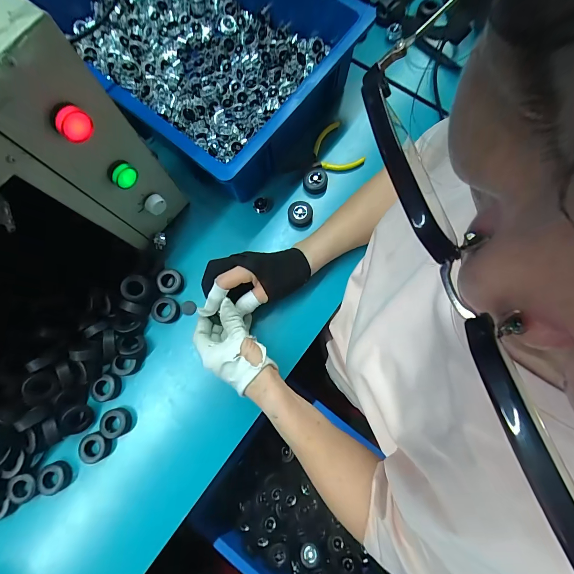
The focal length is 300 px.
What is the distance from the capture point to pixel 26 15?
0.681ft

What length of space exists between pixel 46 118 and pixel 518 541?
0.432 metres

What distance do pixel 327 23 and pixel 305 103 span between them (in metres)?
0.165

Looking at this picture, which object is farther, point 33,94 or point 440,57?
point 440,57

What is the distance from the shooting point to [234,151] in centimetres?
43.5

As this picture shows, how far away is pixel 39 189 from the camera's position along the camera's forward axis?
284 millimetres

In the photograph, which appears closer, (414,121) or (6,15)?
(6,15)

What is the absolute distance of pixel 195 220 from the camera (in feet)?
1.584

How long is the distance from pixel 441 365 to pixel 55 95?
1.221 ft

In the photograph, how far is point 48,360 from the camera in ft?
1.256

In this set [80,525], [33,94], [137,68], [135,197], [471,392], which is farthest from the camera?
[80,525]

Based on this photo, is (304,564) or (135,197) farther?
(304,564)

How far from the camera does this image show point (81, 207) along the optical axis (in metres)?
0.333

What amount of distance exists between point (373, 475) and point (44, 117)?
47.6 cm

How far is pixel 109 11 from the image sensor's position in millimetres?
499

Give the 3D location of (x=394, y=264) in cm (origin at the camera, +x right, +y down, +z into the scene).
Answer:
(11.6, -2.4, 32.5)

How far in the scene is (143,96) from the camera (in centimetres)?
45.6

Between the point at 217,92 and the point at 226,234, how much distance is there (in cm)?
23.9

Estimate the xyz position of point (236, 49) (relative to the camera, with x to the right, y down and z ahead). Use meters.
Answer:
(-0.087, -0.404, 0.514)

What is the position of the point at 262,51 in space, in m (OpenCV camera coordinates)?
(-0.042, -0.401, 0.513)

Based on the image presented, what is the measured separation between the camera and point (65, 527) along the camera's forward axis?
1.718ft

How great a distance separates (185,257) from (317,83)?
30.5 centimetres

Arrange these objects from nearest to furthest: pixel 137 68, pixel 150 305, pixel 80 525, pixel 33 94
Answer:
pixel 33 94, pixel 150 305, pixel 137 68, pixel 80 525
